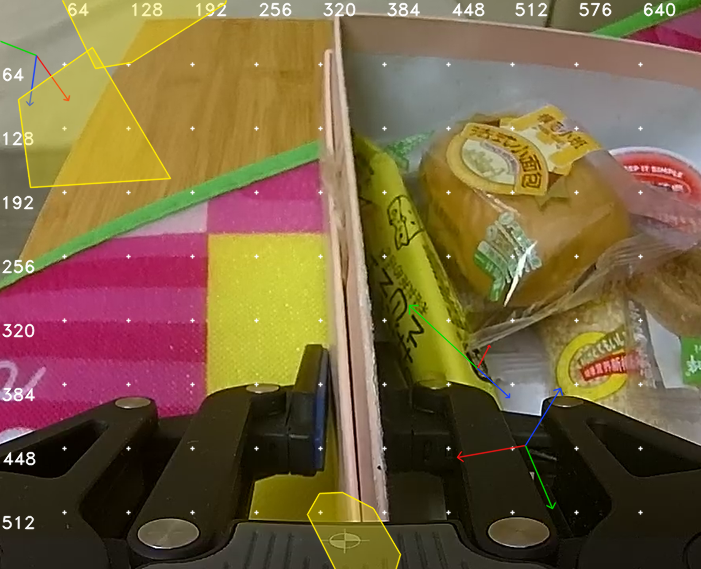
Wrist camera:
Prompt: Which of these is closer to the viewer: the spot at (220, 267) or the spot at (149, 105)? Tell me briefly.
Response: The spot at (220, 267) is in front.

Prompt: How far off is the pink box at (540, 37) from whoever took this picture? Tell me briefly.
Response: That's 20.8 centimetres.

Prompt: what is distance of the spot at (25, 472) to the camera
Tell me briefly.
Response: 7.1 centimetres.

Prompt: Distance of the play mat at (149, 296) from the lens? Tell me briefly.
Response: Around 18.6 centimetres.

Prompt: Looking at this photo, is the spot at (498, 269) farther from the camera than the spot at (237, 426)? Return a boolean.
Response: true

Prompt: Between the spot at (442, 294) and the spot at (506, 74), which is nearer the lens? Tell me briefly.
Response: The spot at (442, 294), I think.

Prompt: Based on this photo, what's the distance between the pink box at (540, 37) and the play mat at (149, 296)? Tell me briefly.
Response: The distance is about 17.2 centimetres.

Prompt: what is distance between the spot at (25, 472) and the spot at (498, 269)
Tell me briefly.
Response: About 11.7 centimetres, straight-line.

